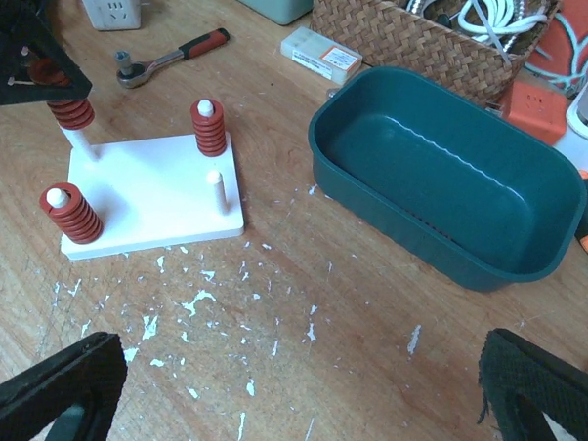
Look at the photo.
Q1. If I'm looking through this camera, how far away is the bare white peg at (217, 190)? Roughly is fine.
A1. Around 32cm

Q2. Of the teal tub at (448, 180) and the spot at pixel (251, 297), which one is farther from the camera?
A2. The teal tub at (448, 180)

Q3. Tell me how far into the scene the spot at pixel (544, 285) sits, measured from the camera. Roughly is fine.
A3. Around 36cm

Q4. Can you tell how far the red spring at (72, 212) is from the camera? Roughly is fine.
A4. Around 30cm

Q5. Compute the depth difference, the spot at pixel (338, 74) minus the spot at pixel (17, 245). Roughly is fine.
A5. Around 12cm

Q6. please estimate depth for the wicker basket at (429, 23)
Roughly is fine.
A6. Around 40cm

